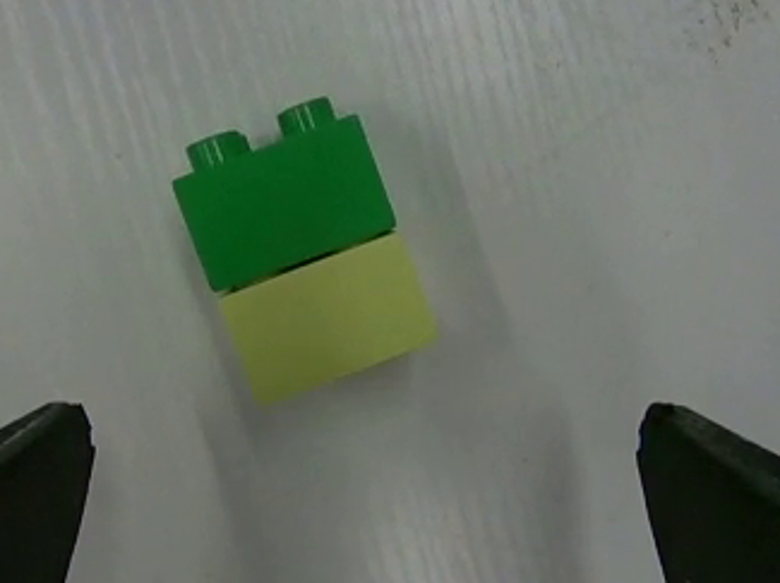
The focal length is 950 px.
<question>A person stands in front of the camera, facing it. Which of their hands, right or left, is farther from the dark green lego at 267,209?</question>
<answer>left</answer>
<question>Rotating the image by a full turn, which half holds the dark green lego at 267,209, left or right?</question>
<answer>left</answer>
